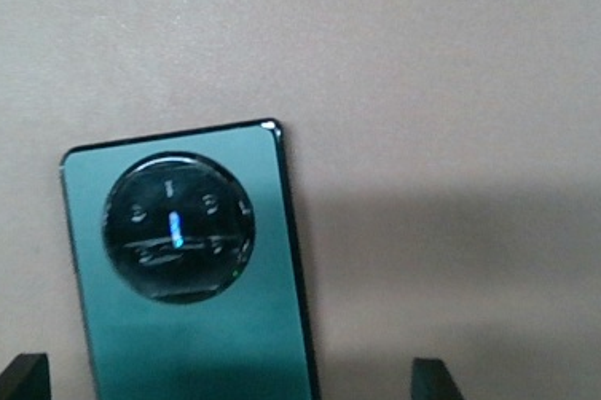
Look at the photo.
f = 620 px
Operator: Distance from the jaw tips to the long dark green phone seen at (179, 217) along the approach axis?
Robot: 1.0 inches.
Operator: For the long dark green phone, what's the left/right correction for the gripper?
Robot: 0.7 inches to the left.
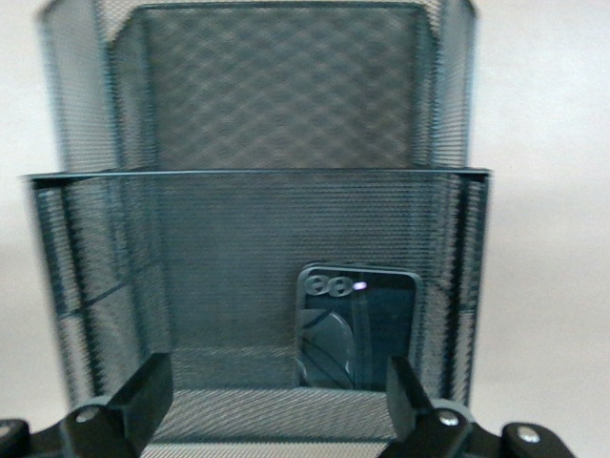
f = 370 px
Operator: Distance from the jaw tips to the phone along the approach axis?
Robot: 2.6 inches.
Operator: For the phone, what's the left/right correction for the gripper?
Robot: 1.7 inches to the right.
